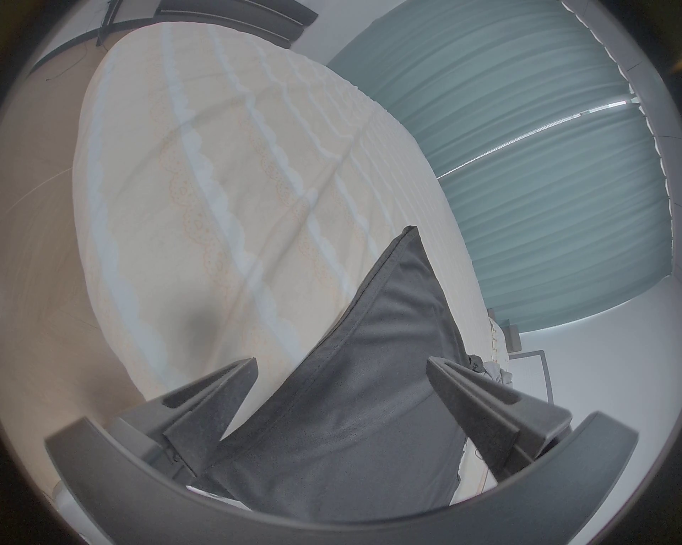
closest to cam between pixel 448,184 and pixel 225,212?
[1] pixel 448,184
[2] pixel 225,212
[2] pixel 225,212
closest to cam between pixel 374,240 and pixel 433,294?
[1] pixel 433,294
[2] pixel 374,240
[2] pixel 374,240
closest to cam between pixel 374,178 and pixel 363,297?
[1] pixel 363,297
[2] pixel 374,178
[1] pixel 363,297
distance from camera to pixel 418,409?
[1] 20 centimetres
[2] 50 centimetres
[3] 79 centimetres
[4] 32 centimetres
[1] 20 centimetres
How far is pixel 374,240 from pixel 225,212?
[1] 8 centimetres
[2] 36 centimetres
[3] 17 centimetres
[3] 17 centimetres
What is the true 3D distance from pixel 448,184 to pixel 418,409?
[1] 16 centimetres
[2] 34 centimetres
[3] 163 centimetres
[4] 75 centimetres
[3] 163 centimetres
